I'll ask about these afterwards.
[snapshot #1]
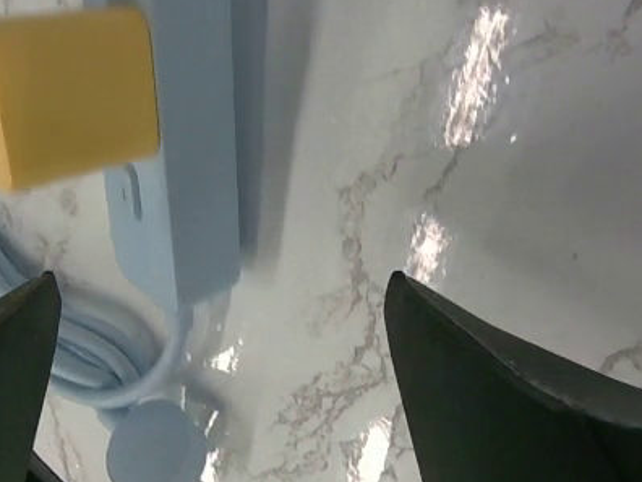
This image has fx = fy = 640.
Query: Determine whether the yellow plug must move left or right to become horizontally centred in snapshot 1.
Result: right
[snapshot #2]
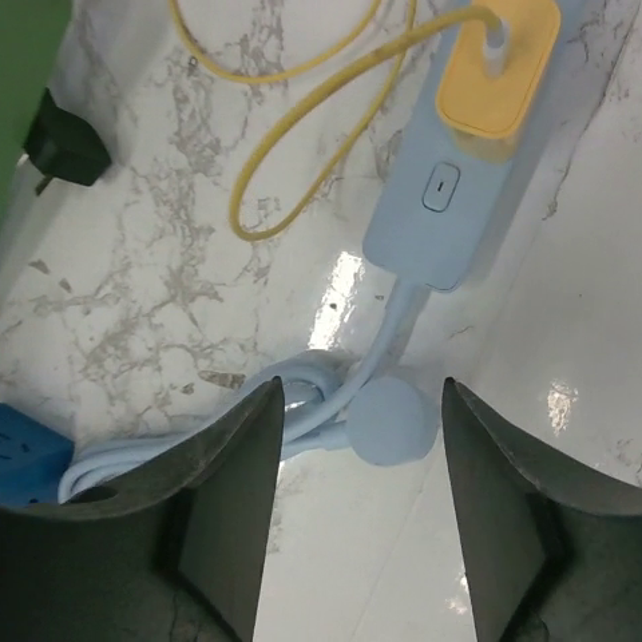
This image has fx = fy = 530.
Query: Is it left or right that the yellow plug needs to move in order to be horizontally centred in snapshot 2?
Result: left
